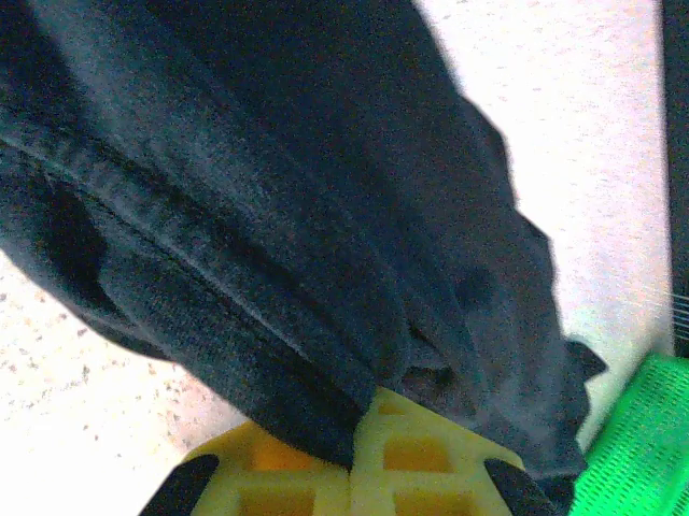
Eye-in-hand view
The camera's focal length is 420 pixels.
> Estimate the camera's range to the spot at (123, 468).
The spot at (123, 468) sits about 6.7 in away.
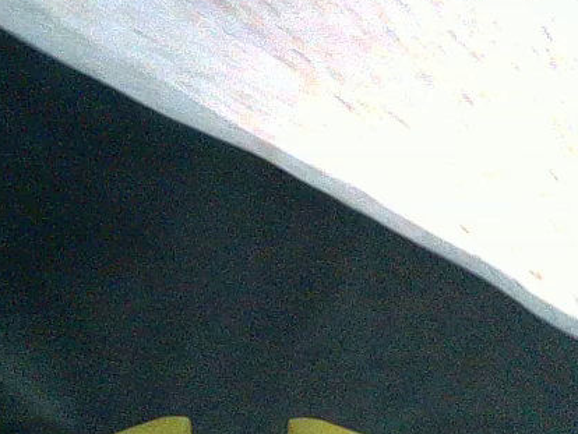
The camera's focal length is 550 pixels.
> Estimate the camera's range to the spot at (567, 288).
The spot at (567, 288) sits about 8.6 in away.
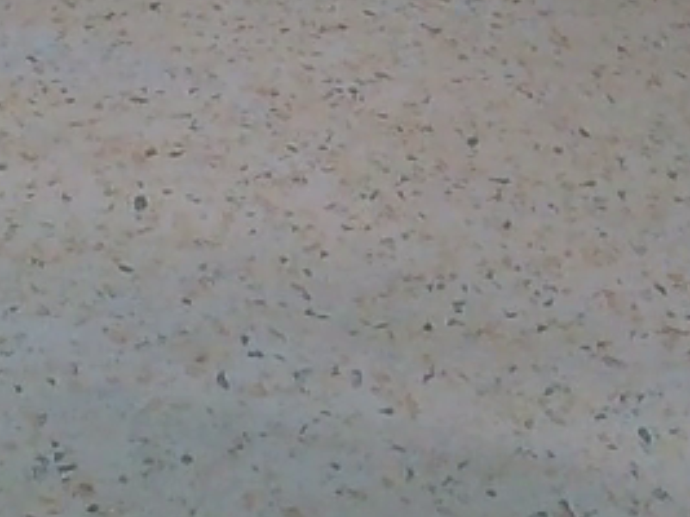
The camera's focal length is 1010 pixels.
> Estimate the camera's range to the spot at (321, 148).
The spot at (321, 148) sits about 10.8 in away.
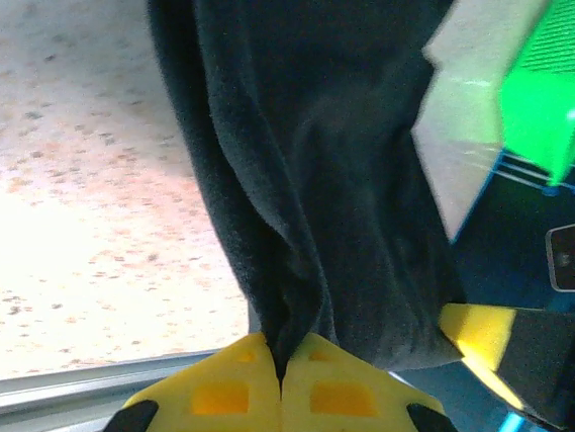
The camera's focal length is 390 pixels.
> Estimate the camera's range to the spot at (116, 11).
The spot at (116, 11) sits about 5.4 in away.
